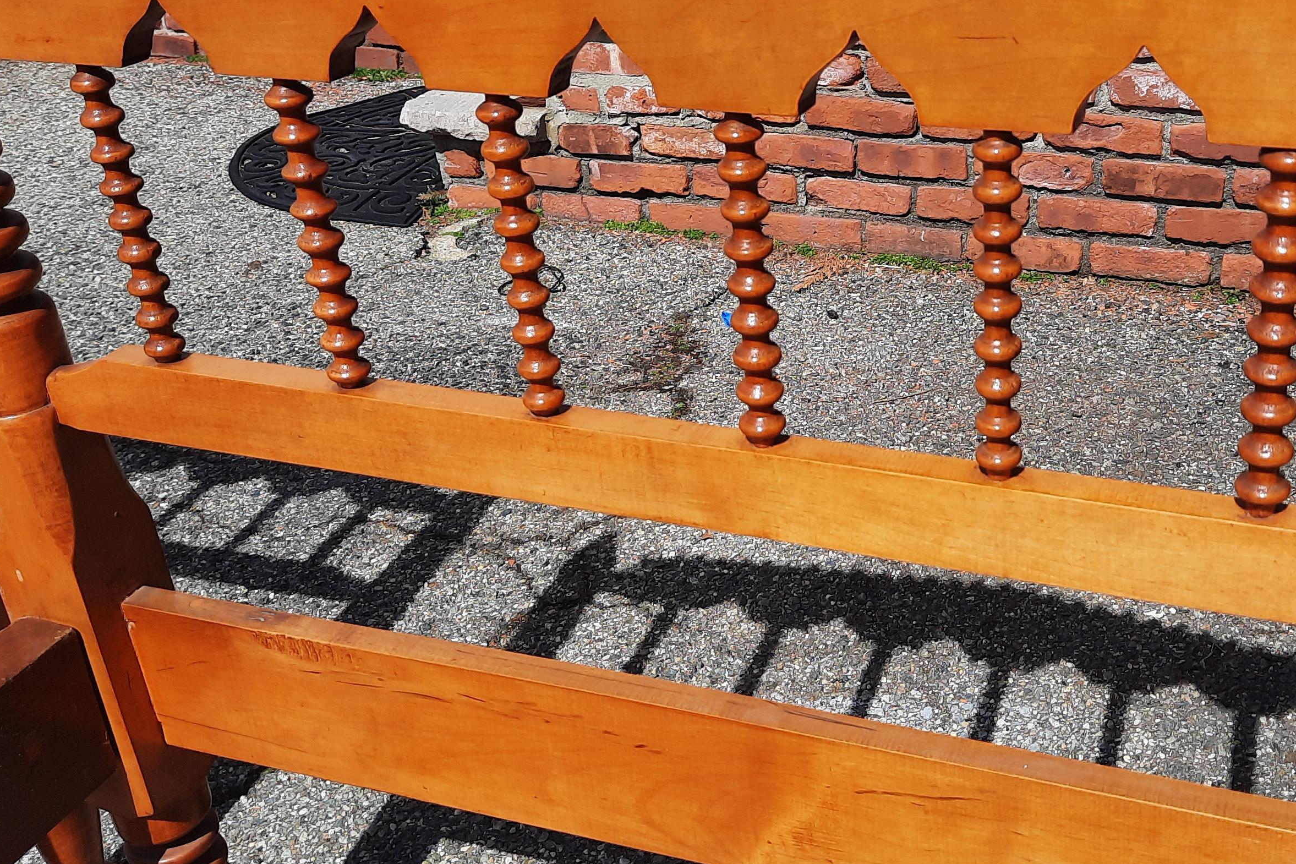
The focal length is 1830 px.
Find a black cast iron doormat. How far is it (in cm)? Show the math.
Location: (353, 163)
Edges: (228, 169), (439, 158)
Size in pixels = √((439 - 228)² + (169 - 158)²) = 211 px
Real size ≈ 33.7 cm
Depth = focal length · real size / size in pixels = 1830 · 33.7 / 211 = 292.3 cm
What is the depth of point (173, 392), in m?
1.179
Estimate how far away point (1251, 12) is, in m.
0.925
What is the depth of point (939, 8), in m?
0.966
